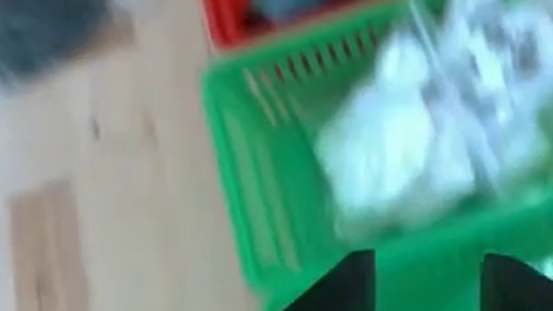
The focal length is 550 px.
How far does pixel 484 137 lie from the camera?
210 millimetres

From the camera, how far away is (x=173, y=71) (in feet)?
1.13

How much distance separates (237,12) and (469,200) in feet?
0.55

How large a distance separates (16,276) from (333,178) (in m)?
0.18

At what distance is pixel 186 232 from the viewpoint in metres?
0.30

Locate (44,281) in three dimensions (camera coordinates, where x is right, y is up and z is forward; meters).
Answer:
(-0.120, -0.067, 0.313)

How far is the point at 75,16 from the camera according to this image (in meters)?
0.37

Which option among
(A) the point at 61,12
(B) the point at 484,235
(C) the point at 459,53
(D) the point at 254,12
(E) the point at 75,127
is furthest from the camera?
(A) the point at 61,12

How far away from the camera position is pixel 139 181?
0.32m

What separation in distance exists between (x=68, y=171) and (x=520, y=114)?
0.25 m

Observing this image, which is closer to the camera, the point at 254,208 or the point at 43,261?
the point at 254,208

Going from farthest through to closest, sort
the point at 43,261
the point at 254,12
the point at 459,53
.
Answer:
the point at 43,261, the point at 254,12, the point at 459,53

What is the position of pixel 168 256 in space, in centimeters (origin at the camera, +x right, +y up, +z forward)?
(-5.5, -5.3, 29.8)

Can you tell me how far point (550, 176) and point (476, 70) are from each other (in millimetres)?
54

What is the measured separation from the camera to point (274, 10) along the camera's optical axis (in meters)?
0.29

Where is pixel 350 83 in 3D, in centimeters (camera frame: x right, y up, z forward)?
(3.9, 3.7, 28.6)

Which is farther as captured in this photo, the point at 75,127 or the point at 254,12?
the point at 75,127

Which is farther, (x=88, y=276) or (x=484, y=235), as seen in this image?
(x=88, y=276)

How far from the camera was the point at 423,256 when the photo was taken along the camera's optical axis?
0.673 feet

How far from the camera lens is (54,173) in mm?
339

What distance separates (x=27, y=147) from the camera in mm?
352

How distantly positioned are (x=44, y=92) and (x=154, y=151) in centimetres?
9.0

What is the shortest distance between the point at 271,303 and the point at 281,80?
0.11m
